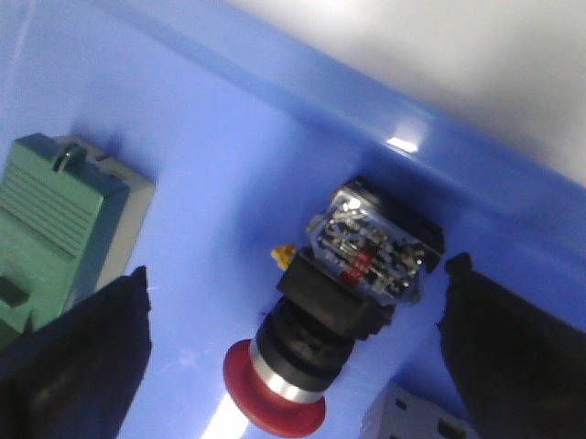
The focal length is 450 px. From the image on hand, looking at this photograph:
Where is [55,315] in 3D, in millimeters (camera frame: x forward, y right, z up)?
(167, -88, -43)

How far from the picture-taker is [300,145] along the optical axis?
15.5 centimetres

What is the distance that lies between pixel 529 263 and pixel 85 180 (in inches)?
5.79

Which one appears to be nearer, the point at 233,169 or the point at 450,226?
the point at 450,226

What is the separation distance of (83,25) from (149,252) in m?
0.093

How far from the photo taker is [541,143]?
134mm

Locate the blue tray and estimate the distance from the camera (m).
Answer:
(229, 120), 0.162 m

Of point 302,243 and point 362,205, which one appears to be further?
point 302,243

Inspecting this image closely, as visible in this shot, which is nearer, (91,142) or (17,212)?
(17,212)

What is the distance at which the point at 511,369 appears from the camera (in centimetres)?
8.2

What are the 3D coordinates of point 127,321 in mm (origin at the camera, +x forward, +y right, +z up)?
(94, -34, -25)

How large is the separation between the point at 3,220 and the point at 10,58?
0.240ft

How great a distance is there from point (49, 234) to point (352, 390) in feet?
0.402

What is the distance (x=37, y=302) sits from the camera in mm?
168

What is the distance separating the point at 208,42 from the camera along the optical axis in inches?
5.20

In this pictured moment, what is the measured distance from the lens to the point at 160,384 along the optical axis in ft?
0.647

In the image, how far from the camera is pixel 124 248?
181 mm

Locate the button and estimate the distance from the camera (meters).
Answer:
(344, 306), 0.128 meters

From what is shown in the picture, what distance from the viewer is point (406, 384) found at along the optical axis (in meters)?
0.159
